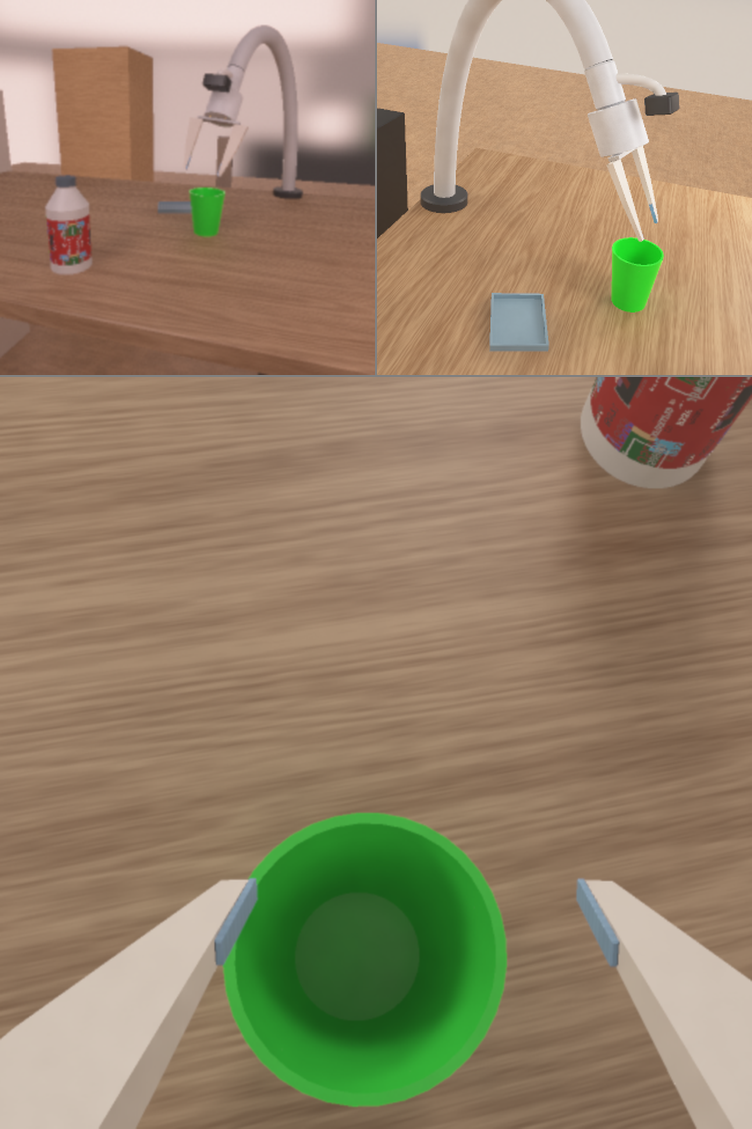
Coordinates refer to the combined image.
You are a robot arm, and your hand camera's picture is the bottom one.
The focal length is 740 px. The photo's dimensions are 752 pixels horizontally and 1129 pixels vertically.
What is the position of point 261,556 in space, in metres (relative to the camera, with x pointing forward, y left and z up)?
(0.327, 0.049, 0.085)

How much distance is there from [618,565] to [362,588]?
11.9 cm

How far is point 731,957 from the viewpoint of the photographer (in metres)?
0.291

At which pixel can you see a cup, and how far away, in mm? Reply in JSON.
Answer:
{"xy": [366, 959], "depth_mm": 280}

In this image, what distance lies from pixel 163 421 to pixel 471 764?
21.0cm

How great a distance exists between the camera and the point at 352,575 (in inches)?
12.89

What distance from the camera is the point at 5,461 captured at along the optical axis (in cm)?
33.3

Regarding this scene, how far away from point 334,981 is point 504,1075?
7.3cm

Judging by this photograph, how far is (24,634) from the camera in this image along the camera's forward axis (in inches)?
12.27

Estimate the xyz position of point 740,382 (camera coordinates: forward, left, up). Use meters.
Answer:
(0.285, -0.143, 0.146)

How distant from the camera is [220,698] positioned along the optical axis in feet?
1.013

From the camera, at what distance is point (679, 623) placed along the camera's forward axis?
0.331 meters

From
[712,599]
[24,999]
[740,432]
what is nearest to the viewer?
[24,999]

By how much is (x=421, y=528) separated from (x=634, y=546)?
0.328 ft

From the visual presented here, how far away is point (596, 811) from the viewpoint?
0.305 metres

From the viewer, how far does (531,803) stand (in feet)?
0.997

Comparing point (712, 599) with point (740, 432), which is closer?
point (712, 599)

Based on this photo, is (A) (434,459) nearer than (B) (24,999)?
No
